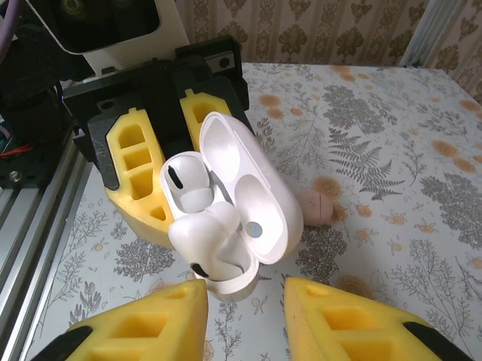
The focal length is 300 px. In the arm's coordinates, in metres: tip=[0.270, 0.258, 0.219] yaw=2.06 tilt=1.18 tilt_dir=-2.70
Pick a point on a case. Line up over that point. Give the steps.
Case: pixel (263, 217)
Spot straight below the gripper: (246, 292)
Offset right in the image: about 0.004 m
Offset up in the image: about 0.017 m
Image right, in the arm's axes = (cos(yaw), sin(yaw)) = (cos(2.06), sin(2.06)) = (-0.470, 0.883)
Image up, in the arm's axes = (-sin(yaw), cos(yaw)) = (-0.883, -0.470)
Move = offset right * image right + offset up * image up = 0.004 * (-0.470, 0.883) + 0.017 * (-0.883, -0.470) = (-0.017, -0.004) m
Target = tip + move = (0.270, 0.258) + (-0.017, -0.004) = (0.253, 0.254) m
Length of the move = sqrt((-0.017)^2 + (-0.004)^2) = 0.017 m
Lined up before moving (within 0.02 m)? 0.017 < 0.02, so yes
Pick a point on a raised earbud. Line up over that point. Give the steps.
Raised earbud: pixel (208, 241)
Spot straight below the gripper: (246, 292)
Offset right in the image: about -0.013 m
Offset up in the image: about 0.010 m
Image right, in the arm's axes = (cos(yaw), sin(yaw)) = (cos(2.06), sin(2.06)) = (-0.470, 0.883)
Image up, in the arm's axes = (-sin(yaw), cos(yaw)) = (-0.883, -0.470)
Move = offset right * image right + offset up * image up = -0.013 * (-0.470, 0.883) + 0.010 * (-0.883, -0.470) = (-0.003, -0.016) m
Target = tip + move = (0.270, 0.258) + (-0.003, -0.016) = (0.267, 0.242) m
Length of the move = sqrt((-0.003)^2 + (-0.016)^2) = 0.016 m
Lined up before moving (within 0.02 m)? 0.016 < 0.02, so yes
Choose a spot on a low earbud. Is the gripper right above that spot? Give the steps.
Low earbud: pixel (184, 188)
Spot straight below the gripper: (246, 292)
Offset right in the image: about -0.022 m
Offset up in the image: about 0.032 m
Image right, in the arm's axes = (cos(yaw), sin(yaw)) = (cos(2.06), sin(2.06)) = (-0.470, 0.883)
Image up, in the arm's axes = (-sin(yaw), cos(yaw)) = (-0.883, -0.470)
Move = offset right * image right + offset up * image up = -0.022 * (-0.470, 0.883) + 0.032 * (-0.883, -0.470) = (-0.018, -0.034) m
Target = tip + move = (0.270, 0.258) + (-0.018, -0.034) = (0.252, 0.224) m
Length of the move = sqrt((-0.018)^2 + (-0.034)^2) = 0.038 m
Lined up (within 0.02 m)? 0.038 >= 0.02, so no
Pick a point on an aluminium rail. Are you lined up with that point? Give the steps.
Aluminium rail: pixel (30, 226)
Spot straight below the gripper: (246, 292)
Offset right in the image: about -0.227 m
Offset up in the image: about 0.157 m
Image right, in the arm's axes = (cos(yaw), sin(yaw)) = (cos(2.06), sin(2.06)) = (-0.470, 0.883)
Image up, in the arm's axes = (-sin(yaw), cos(yaw)) = (-0.883, -0.470)
Move = offset right * image right + offset up * image up = -0.227 * (-0.470, 0.883) + 0.157 * (-0.883, -0.470) = (-0.032, -0.274) m
Target = tip + move = (0.270, 0.258) + (-0.032, -0.274) = (0.238, -0.016) m
Length of the move = sqrt((-0.032)^2 + (-0.274)^2) = 0.276 m
Lined up (within 0.02 m)? 0.276 >= 0.02, so no
